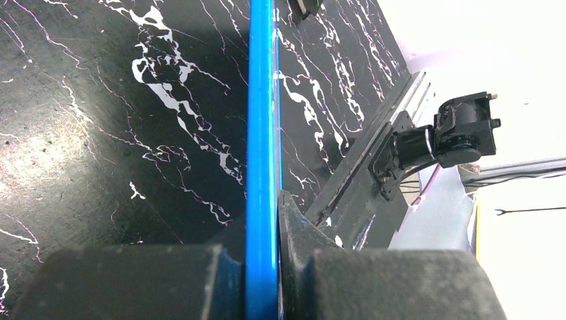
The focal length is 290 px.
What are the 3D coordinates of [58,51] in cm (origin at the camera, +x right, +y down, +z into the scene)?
(-15.0, -7.7, 19.5)

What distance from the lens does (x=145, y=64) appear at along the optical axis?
0.234 meters

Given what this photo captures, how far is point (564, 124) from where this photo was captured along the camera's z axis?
58.5 centimetres

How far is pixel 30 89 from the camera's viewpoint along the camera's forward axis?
18.1 cm

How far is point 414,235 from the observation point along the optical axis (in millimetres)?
491

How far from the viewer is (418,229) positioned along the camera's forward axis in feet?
1.662

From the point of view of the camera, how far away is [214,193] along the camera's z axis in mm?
254

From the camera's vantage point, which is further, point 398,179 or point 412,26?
point 412,26

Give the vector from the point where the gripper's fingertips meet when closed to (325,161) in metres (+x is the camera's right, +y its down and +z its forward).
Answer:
(0.063, -0.020, 0.217)

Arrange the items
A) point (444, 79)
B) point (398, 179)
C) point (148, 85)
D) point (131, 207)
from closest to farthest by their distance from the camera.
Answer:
point (131, 207) → point (148, 85) → point (398, 179) → point (444, 79)

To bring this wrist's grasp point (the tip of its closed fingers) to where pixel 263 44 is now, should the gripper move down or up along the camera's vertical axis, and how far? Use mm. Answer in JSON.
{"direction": "up", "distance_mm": 47}

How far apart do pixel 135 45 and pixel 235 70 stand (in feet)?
0.321

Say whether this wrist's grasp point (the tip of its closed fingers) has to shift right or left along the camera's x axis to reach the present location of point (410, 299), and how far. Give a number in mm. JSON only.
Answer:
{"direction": "right", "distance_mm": 17}

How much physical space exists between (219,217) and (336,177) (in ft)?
0.591

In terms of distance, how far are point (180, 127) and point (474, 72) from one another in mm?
651

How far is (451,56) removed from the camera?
623 millimetres

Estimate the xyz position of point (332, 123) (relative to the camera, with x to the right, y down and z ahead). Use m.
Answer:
(0.074, -0.054, 0.394)

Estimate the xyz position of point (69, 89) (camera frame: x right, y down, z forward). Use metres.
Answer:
(-0.142, -0.050, 0.195)

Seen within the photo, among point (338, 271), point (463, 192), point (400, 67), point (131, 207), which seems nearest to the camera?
point (338, 271)

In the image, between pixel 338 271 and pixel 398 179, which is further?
pixel 398 179

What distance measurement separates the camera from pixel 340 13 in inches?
18.47

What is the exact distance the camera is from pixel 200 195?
24.4 cm

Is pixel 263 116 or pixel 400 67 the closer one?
pixel 263 116

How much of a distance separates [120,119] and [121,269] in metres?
0.211

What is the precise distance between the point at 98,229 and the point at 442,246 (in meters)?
0.594

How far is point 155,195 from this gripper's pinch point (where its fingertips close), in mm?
115

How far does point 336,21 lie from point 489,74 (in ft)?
1.272
